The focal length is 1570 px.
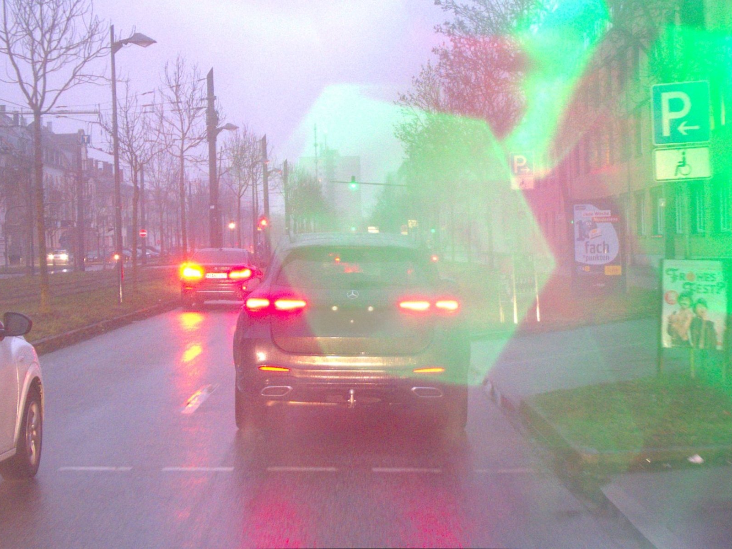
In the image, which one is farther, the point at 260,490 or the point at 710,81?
the point at 710,81

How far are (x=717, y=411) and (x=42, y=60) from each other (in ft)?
65.3

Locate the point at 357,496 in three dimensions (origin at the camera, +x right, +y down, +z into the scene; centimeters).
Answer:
(-6, 161, 1146)

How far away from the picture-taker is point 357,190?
37.8 ft

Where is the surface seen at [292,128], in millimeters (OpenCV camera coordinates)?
(-537, -1058, 11477)

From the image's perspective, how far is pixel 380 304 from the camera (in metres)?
11.5

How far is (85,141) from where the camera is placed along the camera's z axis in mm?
58694

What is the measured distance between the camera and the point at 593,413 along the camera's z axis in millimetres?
12649

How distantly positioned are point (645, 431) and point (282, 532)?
108 inches

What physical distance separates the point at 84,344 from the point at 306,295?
13453mm

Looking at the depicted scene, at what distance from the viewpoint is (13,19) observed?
29756 millimetres

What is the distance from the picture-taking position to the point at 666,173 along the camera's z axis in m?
15.2

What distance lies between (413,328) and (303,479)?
53.9 inches

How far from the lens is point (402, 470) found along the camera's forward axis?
11.5 m

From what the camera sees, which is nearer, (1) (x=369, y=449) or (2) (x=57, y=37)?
(1) (x=369, y=449)

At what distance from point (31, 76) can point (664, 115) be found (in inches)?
694

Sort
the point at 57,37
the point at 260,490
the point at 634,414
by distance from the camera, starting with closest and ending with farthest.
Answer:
the point at 260,490 → the point at 634,414 → the point at 57,37

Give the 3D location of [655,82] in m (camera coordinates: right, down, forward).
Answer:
(2.80, -1.85, 15.15)

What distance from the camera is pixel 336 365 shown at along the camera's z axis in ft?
37.7

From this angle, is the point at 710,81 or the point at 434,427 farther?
the point at 710,81

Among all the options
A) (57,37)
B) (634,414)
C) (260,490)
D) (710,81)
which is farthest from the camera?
(57,37)

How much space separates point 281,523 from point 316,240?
2.07 metres

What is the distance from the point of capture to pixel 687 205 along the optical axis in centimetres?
1521
